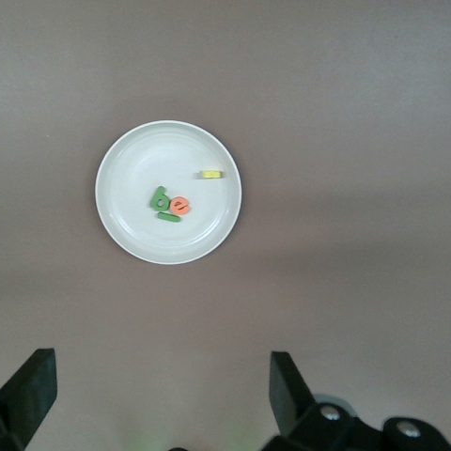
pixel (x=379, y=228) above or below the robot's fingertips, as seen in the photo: above
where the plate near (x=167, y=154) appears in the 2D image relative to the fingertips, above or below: above
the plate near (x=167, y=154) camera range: 50 centimeters
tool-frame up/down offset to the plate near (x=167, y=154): 12 centimeters up
